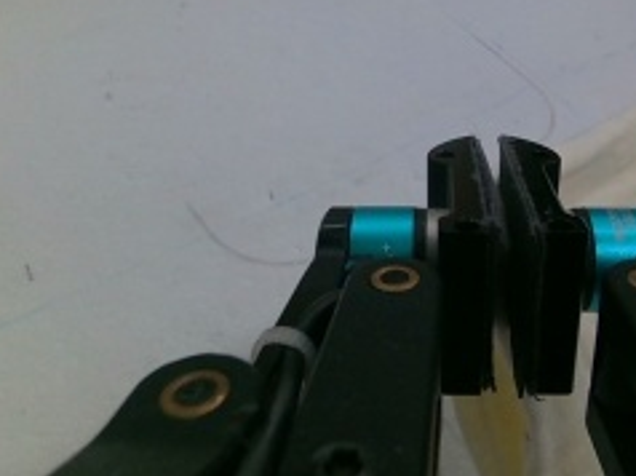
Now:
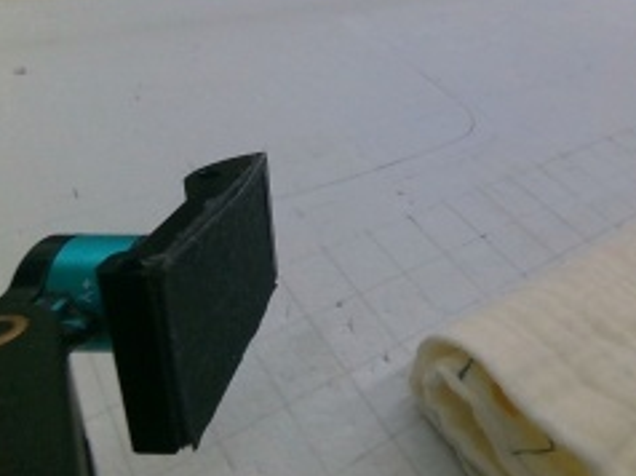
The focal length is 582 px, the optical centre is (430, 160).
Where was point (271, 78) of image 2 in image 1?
[286, 55]
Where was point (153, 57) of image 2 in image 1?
[126, 27]
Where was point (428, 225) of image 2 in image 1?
hidden
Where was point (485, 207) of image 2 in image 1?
hidden
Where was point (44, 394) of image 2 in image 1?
on the gripper
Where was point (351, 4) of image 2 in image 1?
out of view
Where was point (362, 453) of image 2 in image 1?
out of view
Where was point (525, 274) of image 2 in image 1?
out of view
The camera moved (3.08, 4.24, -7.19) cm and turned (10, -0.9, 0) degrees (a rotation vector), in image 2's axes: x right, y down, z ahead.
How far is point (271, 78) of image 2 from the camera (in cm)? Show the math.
Match in image 1: (286, 55)
Lens distortion: small
Corrected for the turn = (286, 55) rotated by (-10, 0.9, 0) degrees = (298, 158)
Parallax in y = 158 - 78 = 80 px
Pixels from centre = 158 - 160 = -2 px
Depth = (focal length × move down - pixels from centre × move ahead) / parallax = (582 × 4.24 - (-2) × (-7.19)) / 80 = (2467.68 - 14.38) / 80 = 2453.3 / 80 = 30.7 cm
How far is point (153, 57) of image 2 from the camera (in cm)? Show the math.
Match in image 1: (126, 27)
Lens distortion: small
Corrected for the turn = (126, 27) rotated by (-10, 0.9, 0) degrees = (145, 131)
Parallax in y = 131 - 57 = 74 px
Pixels from centre = 131 - 160 = -29 px
Depth = (focal length × move down - pixels from centre × move ahead) / parallax = (582 × 4.24 - (-29) × (-7.19)) / 74 = (2467.68 - 208.51) / 74 = 2259.17 / 74 = 30.5 cm
